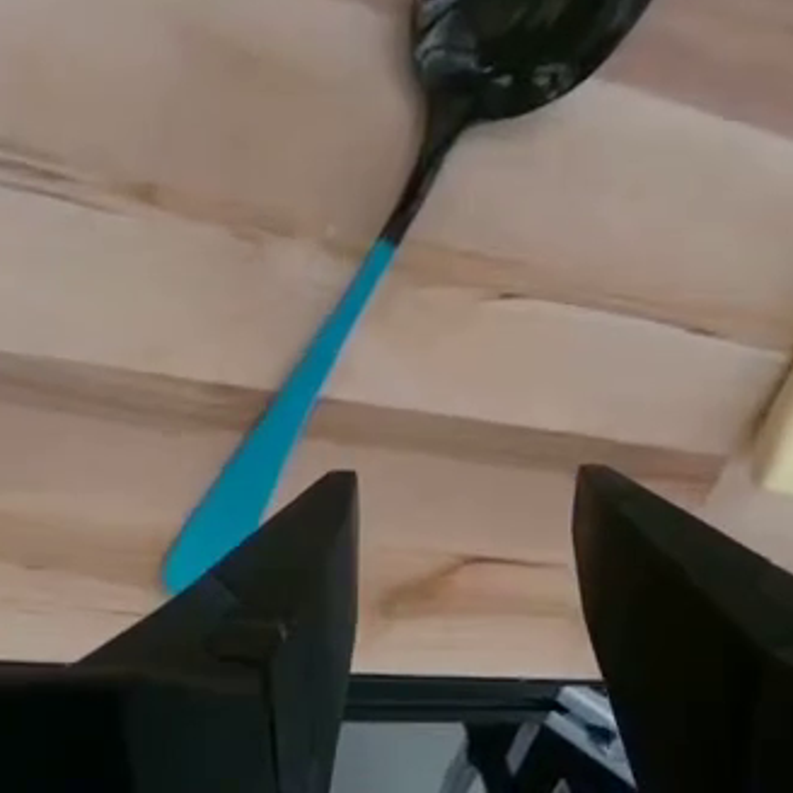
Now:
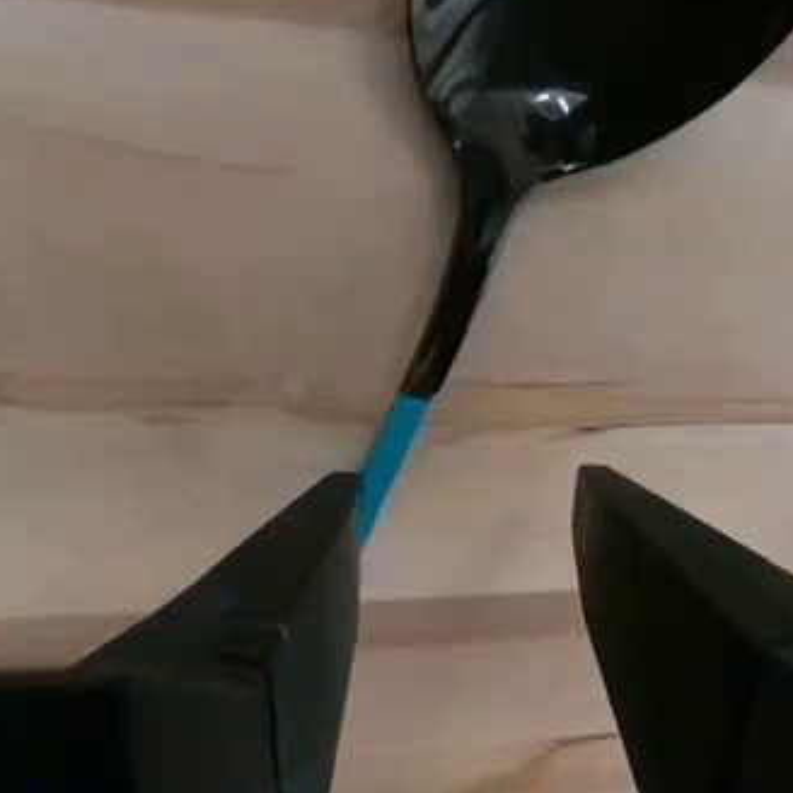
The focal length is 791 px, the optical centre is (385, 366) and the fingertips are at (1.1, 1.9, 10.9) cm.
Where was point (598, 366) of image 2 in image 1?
[509, 249]
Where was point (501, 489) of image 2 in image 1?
[444, 329]
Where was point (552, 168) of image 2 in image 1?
[480, 114]
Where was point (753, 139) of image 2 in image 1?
[608, 120]
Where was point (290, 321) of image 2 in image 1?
[320, 183]
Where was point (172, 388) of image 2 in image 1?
[254, 215]
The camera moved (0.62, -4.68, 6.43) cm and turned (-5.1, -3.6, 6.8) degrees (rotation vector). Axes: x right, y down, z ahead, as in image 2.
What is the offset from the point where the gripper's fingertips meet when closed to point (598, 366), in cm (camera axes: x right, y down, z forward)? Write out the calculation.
Same point in image 1: (509, 249)
Lens distortion: small
Without the rotation = (509, 249) rotated by (5.1, 3.6, -6.8) degrees = (544, 157)
Disparity in y = 157 - 366 = -209 px
Pixels from centre = 157 - 366 = -209 px
Depth = (focal length · move down - pixels from centre · move ahead) / disparity = (791 · (-4.68) - (-209) · 6.43) / (-209) = (-3701.88 - (-1343.87)) / (-209) = -2358.01 / (-209) = 11.3 cm
Right of the camera = (x - centre x) · depth / focal length = (598 - 385) · 11.3 / 791 = 3.0 cm
Down from the camera = (y - centre y) · depth / focal length = (366 - 366) · 11.3 / 791 = 0.0 cm
From the fingertips = (right, down, depth) - fingertips = (3.0, 0.0, 11.3) - (1.1, 1.9, 10.9) = (1.9, -1.9, 0.4) cm
Between the fingers? maybe
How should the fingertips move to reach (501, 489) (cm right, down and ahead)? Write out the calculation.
Same point in image 1: (444, 329)
Lens distortion: small
Without the rotation = (444, 329) rotated by (5.1, 3.6, -6.8) degrees = (486, 248)
Disparity in y = 248 - 489 = -241 px
Pixels from centre = 248 - 366 = -118 px
Depth = (focal length · move down - pixels from centre · move ahead) / disparity = (791 · (-4.68) - (-118) · 6.43) / (-241) = (-3701.88 - (-758.74)) / (-241) = -2943.14 / (-241) = 12.2 cm
Right of the camera = (x - centre x) · depth / focal length = (501 - 385) · 12.2 / 791 = 1.8 cm
Down from the camera = (y - centre y) · depth / focal length = (489 - 366) · 12.2 / 791 = 1.9 cm
From the fingertips = (right, down, depth) - fingertips = (1.8, 1.9, 12.2) - (1.1, 1.9, 10.9) = (0.7, 0.0, 1.3) cm
Between the fingers? maybe
